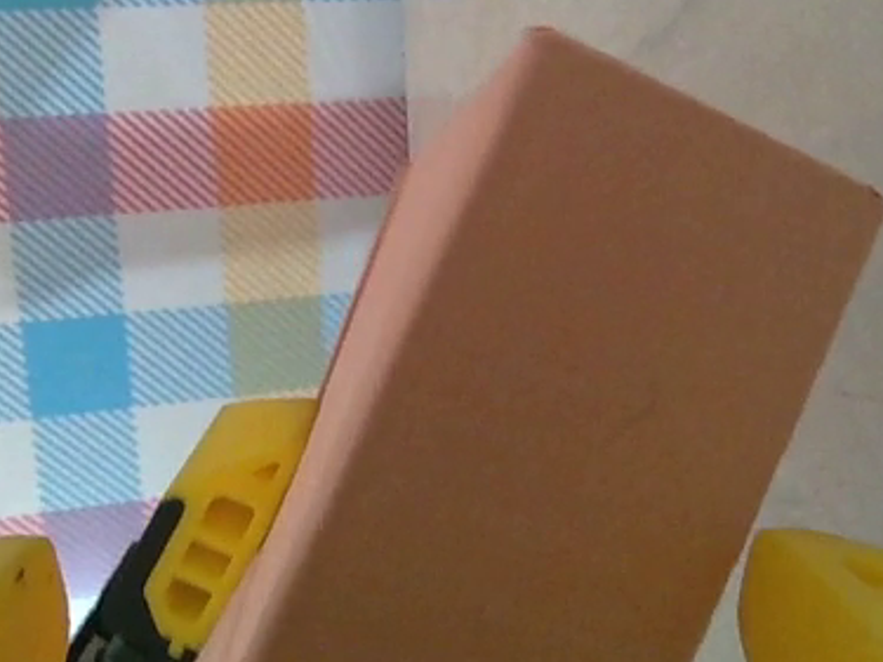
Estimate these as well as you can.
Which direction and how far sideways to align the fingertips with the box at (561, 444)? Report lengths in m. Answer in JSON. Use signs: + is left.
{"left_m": -0.016}
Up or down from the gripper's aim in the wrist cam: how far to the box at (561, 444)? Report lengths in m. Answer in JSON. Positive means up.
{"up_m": 0.014}
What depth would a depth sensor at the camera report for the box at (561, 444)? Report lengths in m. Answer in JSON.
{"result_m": 0.090}
